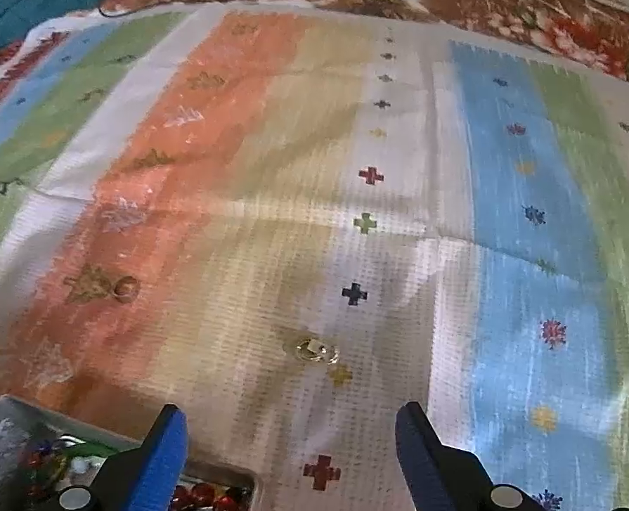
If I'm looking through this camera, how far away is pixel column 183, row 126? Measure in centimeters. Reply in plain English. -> I'd say 39.5 centimetres.
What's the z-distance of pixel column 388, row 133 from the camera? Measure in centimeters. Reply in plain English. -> It's about 38.2 centimetres away.
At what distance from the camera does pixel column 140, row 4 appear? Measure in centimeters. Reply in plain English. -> Close to 63.3 centimetres.
